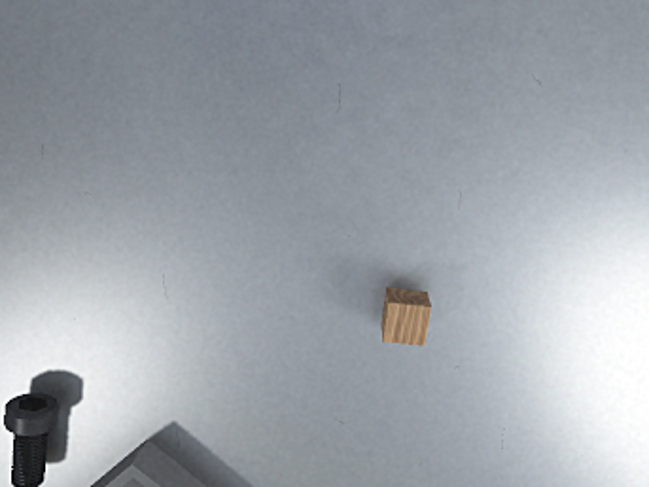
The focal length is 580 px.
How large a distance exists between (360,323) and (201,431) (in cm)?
14.2

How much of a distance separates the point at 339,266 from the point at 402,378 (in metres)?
0.093

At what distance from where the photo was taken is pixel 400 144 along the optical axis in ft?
1.162

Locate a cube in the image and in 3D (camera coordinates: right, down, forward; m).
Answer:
[405, 317], at (0.051, 0.046, 0.354)

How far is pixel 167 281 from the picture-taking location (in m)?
0.388

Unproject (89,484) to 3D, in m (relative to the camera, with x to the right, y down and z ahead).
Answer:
(-0.172, 0.179, 0.435)

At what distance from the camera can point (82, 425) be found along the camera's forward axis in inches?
16.58

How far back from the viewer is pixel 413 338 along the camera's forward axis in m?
0.357

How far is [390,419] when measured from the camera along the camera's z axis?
0.405m

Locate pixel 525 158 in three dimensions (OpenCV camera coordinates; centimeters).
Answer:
(12.4, -5.2, 35.0)

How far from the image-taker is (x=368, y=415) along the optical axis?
40.5 cm

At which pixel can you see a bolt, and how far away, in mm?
[31, 436], 399 mm

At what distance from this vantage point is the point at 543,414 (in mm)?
396

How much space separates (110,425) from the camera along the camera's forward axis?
0.420 metres
